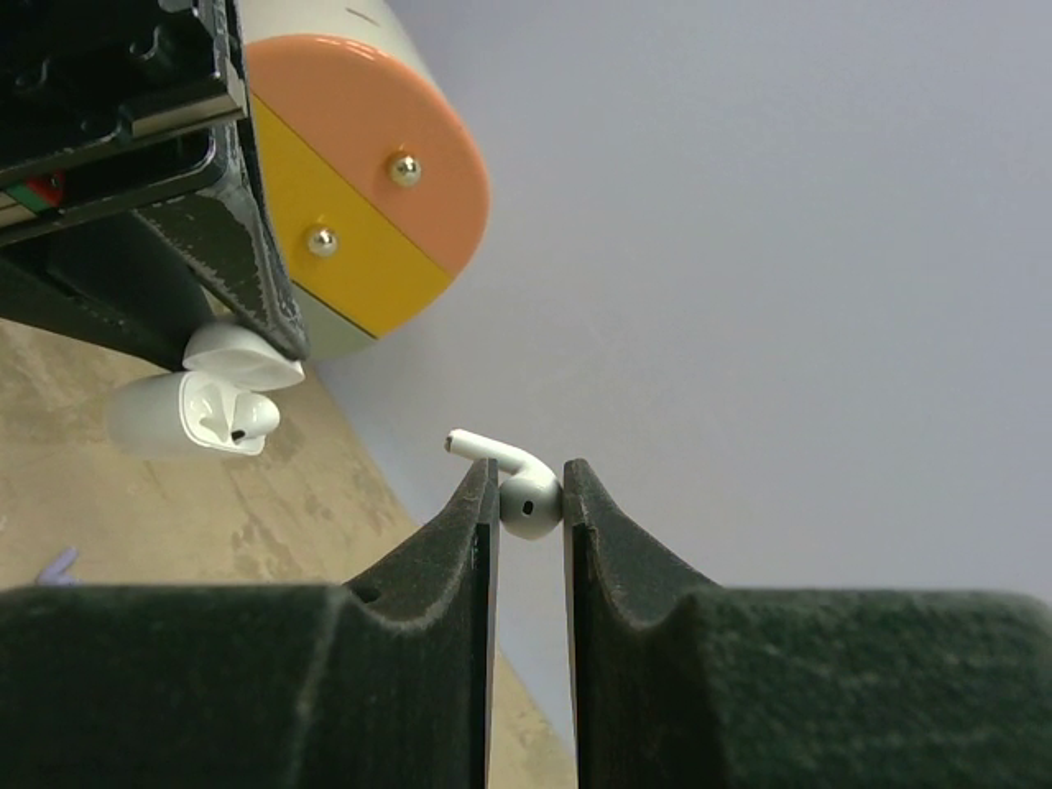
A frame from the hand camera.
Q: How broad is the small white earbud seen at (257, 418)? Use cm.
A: around 1.3 cm
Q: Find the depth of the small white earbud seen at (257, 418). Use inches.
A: around 7.6 in
